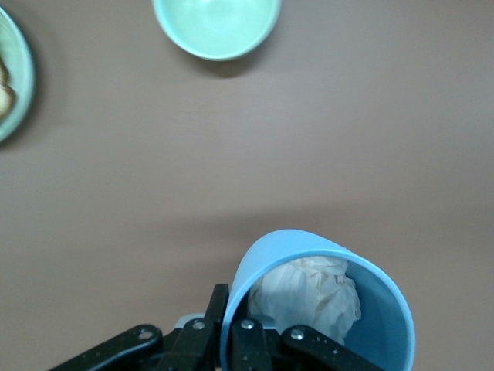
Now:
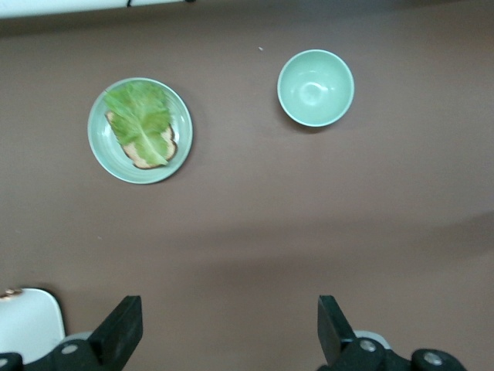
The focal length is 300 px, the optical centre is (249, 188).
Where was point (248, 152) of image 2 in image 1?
[128, 106]
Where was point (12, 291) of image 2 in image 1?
out of view
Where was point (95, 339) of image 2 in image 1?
on the gripper
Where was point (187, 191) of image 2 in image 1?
[37, 166]
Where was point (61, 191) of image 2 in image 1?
out of view
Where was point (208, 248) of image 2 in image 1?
[74, 252]
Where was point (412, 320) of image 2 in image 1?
hidden
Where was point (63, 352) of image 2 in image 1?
on the gripper
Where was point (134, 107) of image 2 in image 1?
out of view
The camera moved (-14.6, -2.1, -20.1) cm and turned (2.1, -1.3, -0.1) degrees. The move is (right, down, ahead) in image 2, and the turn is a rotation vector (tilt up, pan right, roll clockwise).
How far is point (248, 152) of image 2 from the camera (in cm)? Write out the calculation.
Same point in image 1: (128, 106)
Lens distortion: small
With the camera's turn undone = (128, 106) rotated by (-2.1, 1.3, 0.1) degrees = (137, 118)
Disparity in x = 137 − 248 = -111 px
Pixels from centre = 137 − 249 = -112 px
Depth = (focal length × move right − pixels from centre × move ahead) ÷ disparity = (300 × (-14.6) − (-112) × (-20.1)) ÷ (-111) = (-4380 − 2251.2) ÷ (-111) = -6631.2 ÷ (-111) = 59.7 cm
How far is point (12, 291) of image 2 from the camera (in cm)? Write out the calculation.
Same point in image 1: out of view, so can't triangulate
Depth ≈ 59.8 cm
